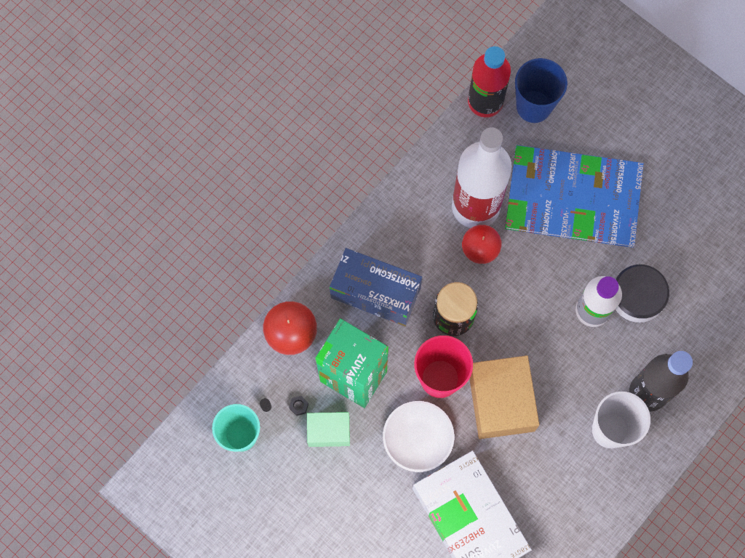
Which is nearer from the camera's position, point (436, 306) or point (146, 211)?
point (436, 306)

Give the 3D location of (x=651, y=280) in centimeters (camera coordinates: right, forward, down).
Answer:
(42.3, 211.6, 0.3)

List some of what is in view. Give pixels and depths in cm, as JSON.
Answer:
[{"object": "bowl", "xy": [418, 436], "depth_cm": 208.7}]

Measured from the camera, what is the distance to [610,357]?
6.959 ft

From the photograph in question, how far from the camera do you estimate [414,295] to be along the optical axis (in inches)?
81.55

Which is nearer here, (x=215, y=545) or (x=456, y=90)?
(x=215, y=545)

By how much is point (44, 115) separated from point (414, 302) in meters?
1.290

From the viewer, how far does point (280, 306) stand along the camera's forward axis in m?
2.078

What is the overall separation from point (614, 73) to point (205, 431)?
861mm

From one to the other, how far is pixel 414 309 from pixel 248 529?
41.4 cm

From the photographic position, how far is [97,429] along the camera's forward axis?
288.9cm

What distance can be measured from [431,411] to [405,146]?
1.080 m

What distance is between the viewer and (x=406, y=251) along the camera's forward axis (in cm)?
216.4

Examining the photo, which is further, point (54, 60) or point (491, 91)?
point (54, 60)

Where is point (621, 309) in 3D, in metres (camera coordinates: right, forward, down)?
(0.376, 2.109, 0.047)

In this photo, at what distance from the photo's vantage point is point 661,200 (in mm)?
2185

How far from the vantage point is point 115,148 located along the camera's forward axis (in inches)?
119.94

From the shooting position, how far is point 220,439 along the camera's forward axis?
2033 mm
